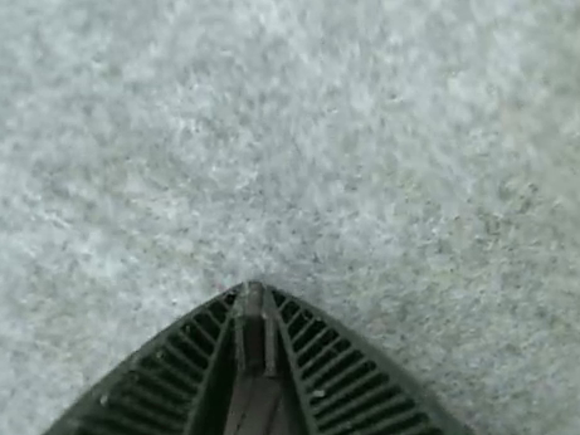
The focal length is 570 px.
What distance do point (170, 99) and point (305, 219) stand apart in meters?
0.036

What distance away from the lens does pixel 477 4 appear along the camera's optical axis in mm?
111

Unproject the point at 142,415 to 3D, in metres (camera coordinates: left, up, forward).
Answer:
(0.022, -0.030, 0.088)

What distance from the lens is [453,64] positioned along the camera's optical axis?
113 millimetres

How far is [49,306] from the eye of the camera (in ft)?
0.404

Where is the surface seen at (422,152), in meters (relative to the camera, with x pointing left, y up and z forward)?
(-0.027, 0.013, 0.116)

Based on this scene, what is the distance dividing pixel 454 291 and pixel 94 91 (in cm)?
8.5

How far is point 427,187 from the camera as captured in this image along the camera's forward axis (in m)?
0.118

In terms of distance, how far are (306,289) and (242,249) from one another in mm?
16

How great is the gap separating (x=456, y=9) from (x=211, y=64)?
4.9cm

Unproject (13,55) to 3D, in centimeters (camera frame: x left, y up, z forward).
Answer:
(5.4, 3.2, 11.2)

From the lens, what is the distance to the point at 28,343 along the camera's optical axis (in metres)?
0.125

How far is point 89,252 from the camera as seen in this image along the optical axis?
0.121 meters

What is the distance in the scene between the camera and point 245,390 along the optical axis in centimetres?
12.3

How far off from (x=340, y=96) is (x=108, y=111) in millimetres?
46

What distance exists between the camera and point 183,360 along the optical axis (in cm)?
9.9

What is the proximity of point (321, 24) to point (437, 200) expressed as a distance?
0.042 m

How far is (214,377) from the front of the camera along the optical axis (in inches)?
3.96
